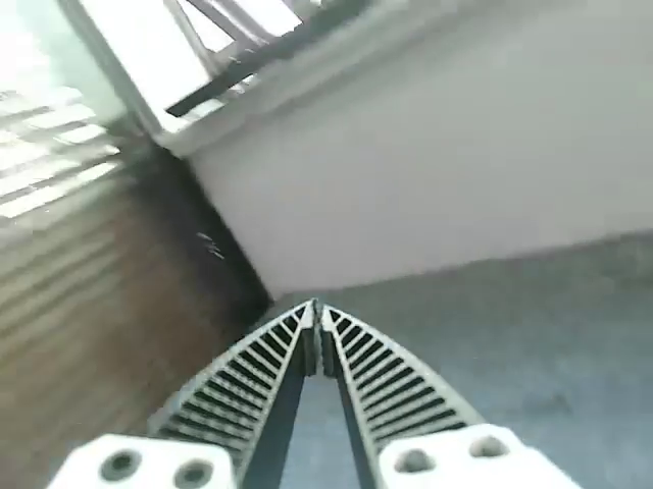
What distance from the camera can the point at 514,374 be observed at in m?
0.349

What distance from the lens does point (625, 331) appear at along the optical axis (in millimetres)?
337

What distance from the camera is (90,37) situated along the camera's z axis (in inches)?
21.69

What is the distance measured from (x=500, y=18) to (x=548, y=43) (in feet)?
0.152

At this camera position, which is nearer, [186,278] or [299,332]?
[299,332]

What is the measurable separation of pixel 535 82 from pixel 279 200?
326 mm

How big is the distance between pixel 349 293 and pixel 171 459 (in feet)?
1.636

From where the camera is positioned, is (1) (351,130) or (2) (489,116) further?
(1) (351,130)

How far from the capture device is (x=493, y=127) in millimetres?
452

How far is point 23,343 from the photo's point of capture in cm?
45.6

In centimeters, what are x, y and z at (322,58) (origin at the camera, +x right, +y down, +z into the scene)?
(-0.4, -18.9, 46.8)

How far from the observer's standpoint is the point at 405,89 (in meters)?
0.467

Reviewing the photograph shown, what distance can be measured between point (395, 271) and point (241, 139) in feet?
0.841

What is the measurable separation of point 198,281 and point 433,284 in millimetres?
319

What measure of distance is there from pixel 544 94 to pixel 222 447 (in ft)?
1.434

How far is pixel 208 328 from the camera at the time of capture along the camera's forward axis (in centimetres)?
63.0

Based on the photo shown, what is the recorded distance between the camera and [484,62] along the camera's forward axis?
0.427 metres

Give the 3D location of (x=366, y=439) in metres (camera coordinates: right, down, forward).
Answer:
(0.007, 0.035, 0.083)

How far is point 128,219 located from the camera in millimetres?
566

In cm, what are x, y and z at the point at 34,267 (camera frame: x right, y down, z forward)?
(-30.2, 2.3, 47.6)

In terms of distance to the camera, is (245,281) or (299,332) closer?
(299,332)

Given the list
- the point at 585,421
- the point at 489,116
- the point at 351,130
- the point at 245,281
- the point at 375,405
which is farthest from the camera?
the point at 245,281

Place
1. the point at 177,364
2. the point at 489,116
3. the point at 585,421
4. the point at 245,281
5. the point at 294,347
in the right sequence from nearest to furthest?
the point at 294,347 < the point at 585,421 < the point at 489,116 < the point at 177,364 < the point at 245,281
